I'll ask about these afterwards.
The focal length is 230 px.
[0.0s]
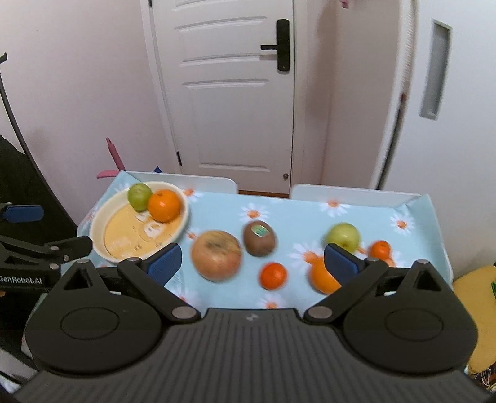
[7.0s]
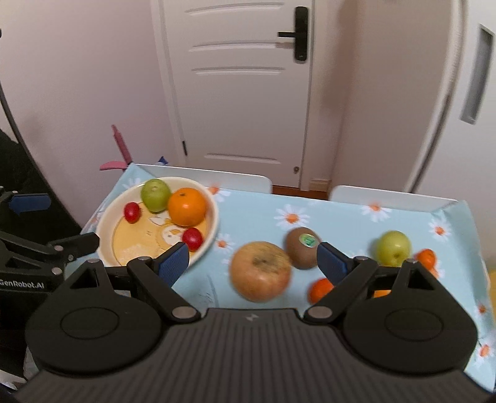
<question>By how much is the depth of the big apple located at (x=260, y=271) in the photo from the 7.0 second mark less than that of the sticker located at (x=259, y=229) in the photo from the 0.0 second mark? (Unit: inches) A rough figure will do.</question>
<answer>4 inches</answer>
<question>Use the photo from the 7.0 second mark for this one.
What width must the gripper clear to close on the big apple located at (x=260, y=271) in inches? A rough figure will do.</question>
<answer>3 inches</answer>
